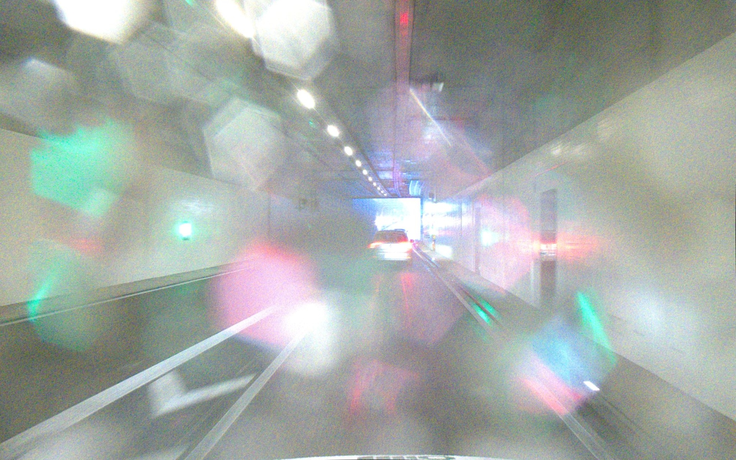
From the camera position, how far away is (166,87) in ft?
53.6

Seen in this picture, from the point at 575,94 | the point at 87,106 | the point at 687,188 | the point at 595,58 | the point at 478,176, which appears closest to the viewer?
the point at 687,188

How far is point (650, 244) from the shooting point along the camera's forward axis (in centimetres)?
686

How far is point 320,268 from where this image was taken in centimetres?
2322

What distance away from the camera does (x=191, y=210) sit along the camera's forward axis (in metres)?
20.0

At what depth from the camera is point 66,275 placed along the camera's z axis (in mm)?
12895

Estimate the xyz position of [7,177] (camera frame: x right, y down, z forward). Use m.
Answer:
(-6.53, -0.83, 11.04)

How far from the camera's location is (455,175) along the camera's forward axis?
29.0 meters

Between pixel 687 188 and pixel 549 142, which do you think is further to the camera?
pixel 549 142

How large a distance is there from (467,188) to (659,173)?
59.3ft

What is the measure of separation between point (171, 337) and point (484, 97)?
1187 centimetres

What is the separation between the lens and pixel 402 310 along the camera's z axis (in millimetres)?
11781

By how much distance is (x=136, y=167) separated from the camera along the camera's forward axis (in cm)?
1615

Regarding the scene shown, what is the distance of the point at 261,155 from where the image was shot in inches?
1158

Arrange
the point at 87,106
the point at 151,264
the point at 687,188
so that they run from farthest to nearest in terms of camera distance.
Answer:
1. the point at 151,264
2. the point at 87,106
3. the point at 687,188

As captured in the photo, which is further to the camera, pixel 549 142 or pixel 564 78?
pixel 549 142

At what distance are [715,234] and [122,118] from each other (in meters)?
13.7

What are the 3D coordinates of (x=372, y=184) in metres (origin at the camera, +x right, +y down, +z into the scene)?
(-0.16, -3.34, 51.55)

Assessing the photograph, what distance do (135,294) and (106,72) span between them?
16.8 feet

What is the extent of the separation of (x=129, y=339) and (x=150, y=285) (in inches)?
303

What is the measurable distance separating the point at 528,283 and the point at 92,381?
9.61 metres

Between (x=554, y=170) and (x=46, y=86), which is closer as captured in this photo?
(x=554, y=170)

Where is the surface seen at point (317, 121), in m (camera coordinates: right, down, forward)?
(-1.90, -3.39, 20.95)
